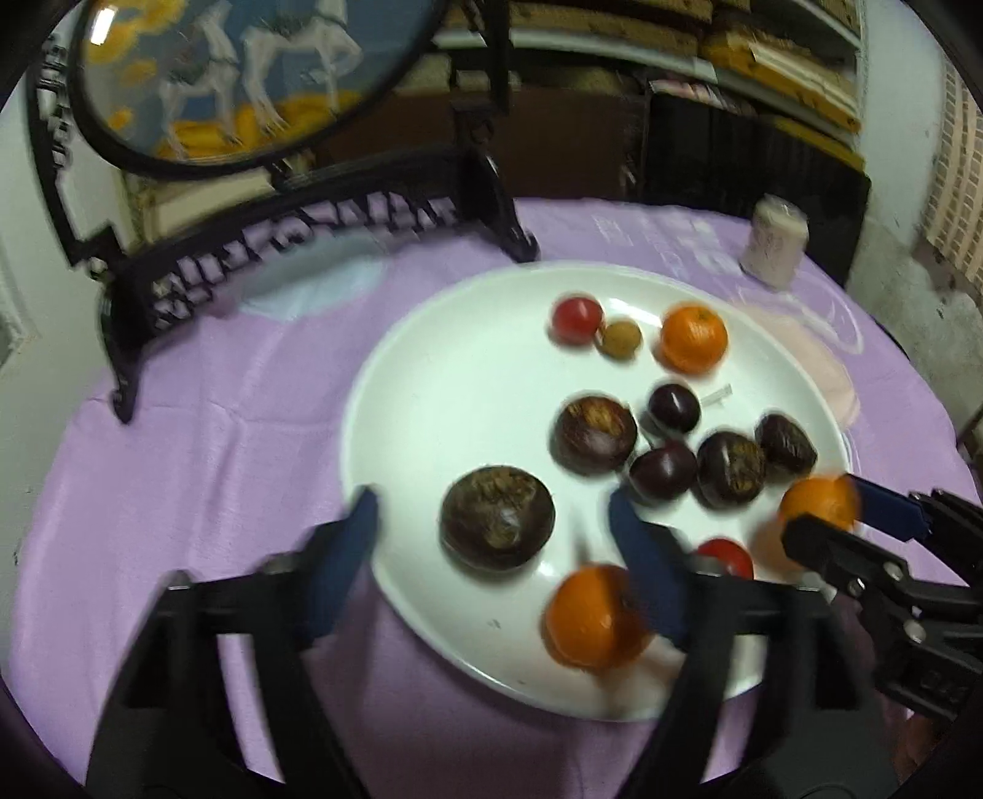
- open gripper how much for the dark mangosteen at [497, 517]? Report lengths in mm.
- Something like 42 mm.
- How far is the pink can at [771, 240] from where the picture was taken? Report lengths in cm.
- Its depth is about 28.4 cm.
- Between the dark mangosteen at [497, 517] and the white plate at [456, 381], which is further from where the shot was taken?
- The white plate.
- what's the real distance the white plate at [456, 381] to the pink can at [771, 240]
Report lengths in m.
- About 0.349 m.
